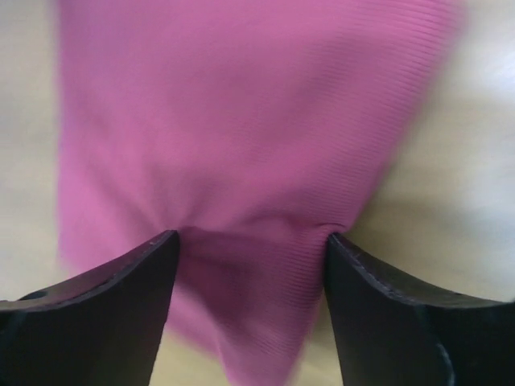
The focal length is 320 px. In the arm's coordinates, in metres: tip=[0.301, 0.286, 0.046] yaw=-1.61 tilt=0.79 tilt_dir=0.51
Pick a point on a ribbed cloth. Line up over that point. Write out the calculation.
Ribbed cloth: at (236, 124)
Where the gripper would land: (247, 236)
Error right in the image ≈ -0.007 m
Error up in the image ≈ 0.051 m
Image right, in the arm's axes = (cos(yaw), sin(yaw)) = (cos(-1.61), sin(-1.61)) = (-0.039, -0.999)
Image up, in the arm's axes = (-sin(yaw), cos(yaw)) = (0.999, -0.039)
Move = error right × image right + error up × image up = -0.007 × (-0.039, -0.999) + 0.051 × (0.999, -0.039) = (0.051, 0.005) m
Goal = tip + move = (0.301, 0.286) + (0.051, 0.005) = (0.352, 0.291) m
Distance to move = √(0.051² + 0.005²) = 0.051 m
Lined up to begin with (within 0.02 m)? 0.051 ≥ 0.02, so no
